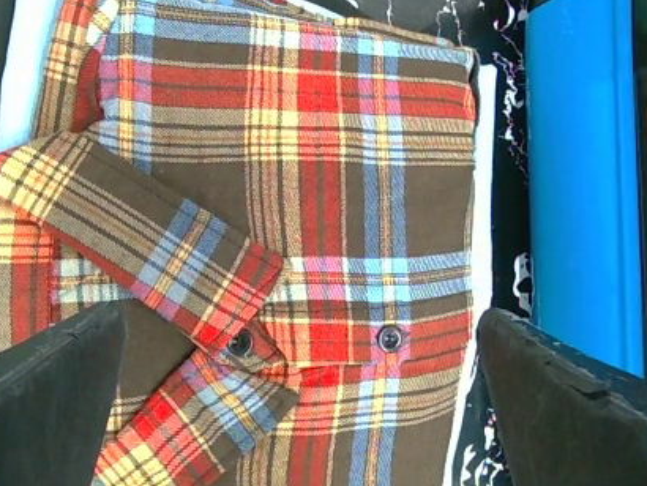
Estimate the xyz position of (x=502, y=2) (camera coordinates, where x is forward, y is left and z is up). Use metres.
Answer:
(0.401, -0.117, 0.157)

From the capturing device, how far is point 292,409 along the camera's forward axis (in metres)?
0.28

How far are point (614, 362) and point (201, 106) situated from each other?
247mm

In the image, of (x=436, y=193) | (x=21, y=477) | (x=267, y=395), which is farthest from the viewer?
(x=436, y=193)

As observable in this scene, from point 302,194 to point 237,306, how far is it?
57mm

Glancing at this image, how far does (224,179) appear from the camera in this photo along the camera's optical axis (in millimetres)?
265

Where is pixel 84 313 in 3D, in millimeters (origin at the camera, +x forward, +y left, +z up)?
(129, 51, -15)

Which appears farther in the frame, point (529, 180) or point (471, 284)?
point (529, 180)

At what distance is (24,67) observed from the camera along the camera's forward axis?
0.855 feet

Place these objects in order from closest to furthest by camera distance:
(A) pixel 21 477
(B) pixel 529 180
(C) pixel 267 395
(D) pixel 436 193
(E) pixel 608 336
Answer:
1. (A) pixel 21 477
2. (C) pixel 267 395
3. (D) pixel 436 193
4. (E) pixel 608 336
5. (B) pixel 529 180

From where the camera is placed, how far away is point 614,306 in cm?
32.3

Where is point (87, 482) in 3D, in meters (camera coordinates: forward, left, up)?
(0.123, 0.048, -0.049)

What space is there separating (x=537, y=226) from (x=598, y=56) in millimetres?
105

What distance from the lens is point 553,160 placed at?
36.5 centimetres

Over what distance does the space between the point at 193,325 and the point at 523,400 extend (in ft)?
0.54

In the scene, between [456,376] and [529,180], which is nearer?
[456,376]

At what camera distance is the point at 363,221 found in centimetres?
28.2

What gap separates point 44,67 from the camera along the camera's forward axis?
0.25 metres

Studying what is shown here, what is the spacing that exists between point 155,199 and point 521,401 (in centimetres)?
17.7

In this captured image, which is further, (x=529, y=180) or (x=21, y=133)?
(x=529, y=180)

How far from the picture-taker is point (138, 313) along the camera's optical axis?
0.25m

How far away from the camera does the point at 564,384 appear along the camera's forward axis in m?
0.10

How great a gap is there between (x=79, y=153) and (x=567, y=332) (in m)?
0.28
